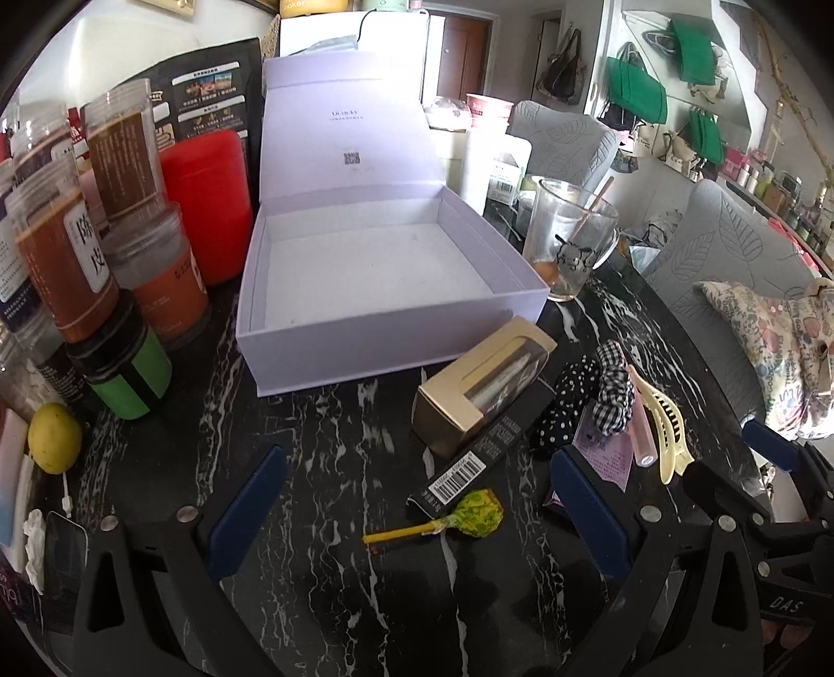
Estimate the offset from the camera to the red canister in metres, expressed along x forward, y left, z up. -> [0.198, 0.182, 0.157]
